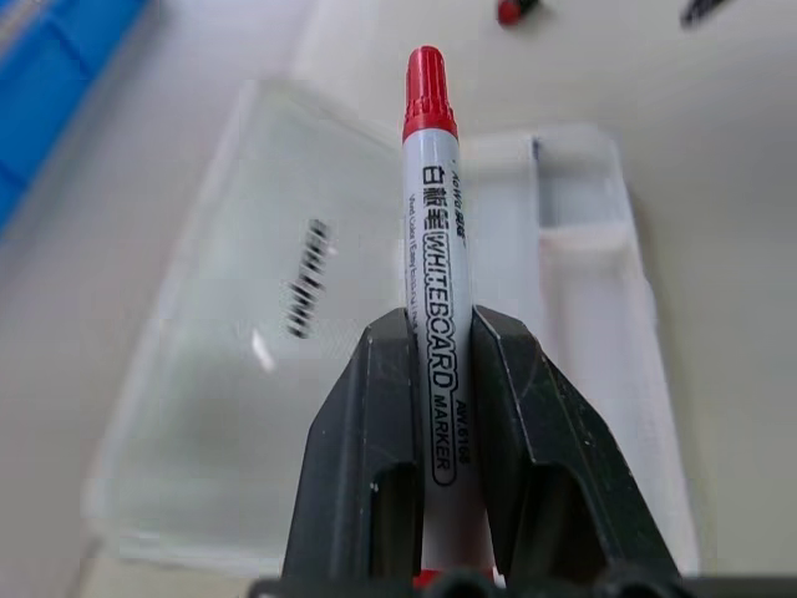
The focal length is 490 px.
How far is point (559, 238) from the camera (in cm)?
21.2
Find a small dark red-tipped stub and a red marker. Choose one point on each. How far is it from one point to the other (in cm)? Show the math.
Small dark red-tipped stub: at (430, 111), depth ~ 11.5 cm
Red marker: at (436, 252), depth ~ 9.7 cm
Difference in the image plane ~ 3.5 cm
Depth difference = 11.5 - 9.7 = 1.8 cm
Distance = sqrt(difference in the image plane**2 + depth difference**2) = sqrt(3.5**2 + 1.8**2) = 3.9 cm
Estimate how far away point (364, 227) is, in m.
0.21
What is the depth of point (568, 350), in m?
0.19
